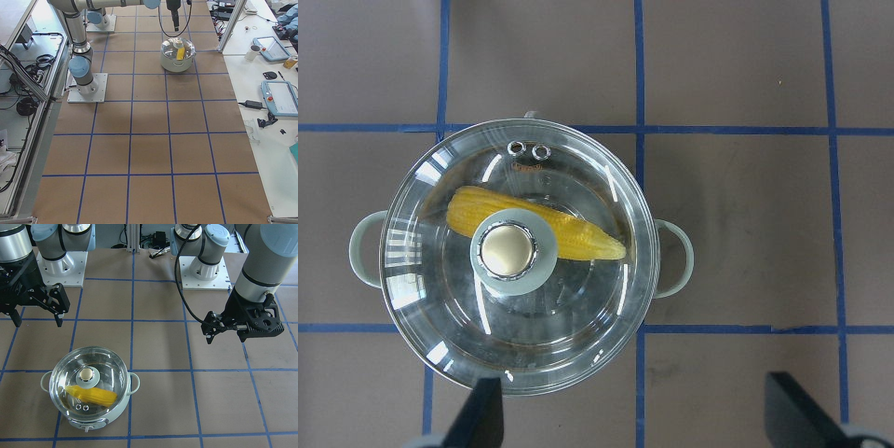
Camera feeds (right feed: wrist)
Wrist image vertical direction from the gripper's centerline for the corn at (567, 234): Up
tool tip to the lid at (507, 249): 0.18m
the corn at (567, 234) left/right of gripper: Left
